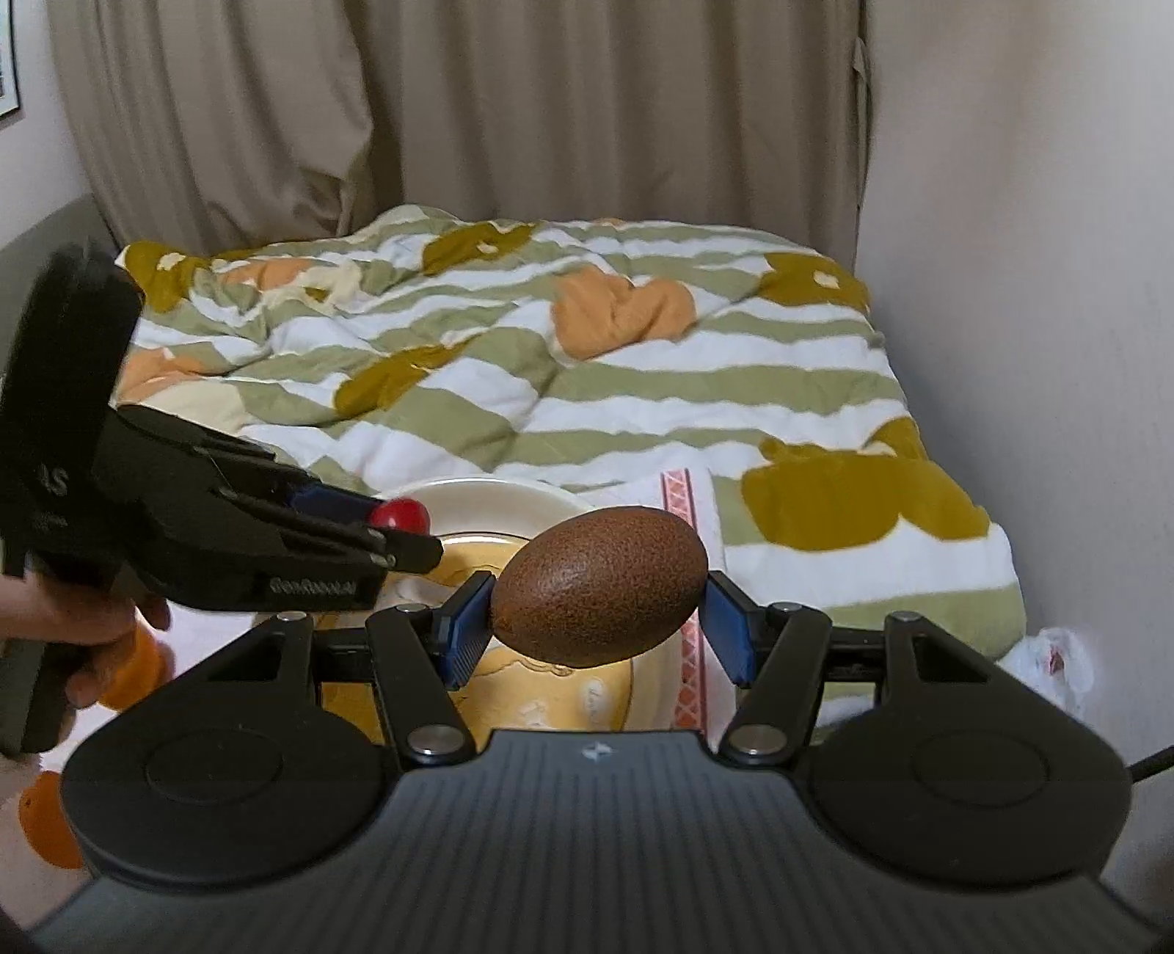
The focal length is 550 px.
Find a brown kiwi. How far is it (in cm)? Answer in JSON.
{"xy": [601, 588], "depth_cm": 12.1}
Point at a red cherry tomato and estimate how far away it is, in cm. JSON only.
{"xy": [401, 511], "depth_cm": 24.0}
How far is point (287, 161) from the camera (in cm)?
107.0
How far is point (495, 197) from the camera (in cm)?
125.5
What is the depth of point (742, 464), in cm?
50.8
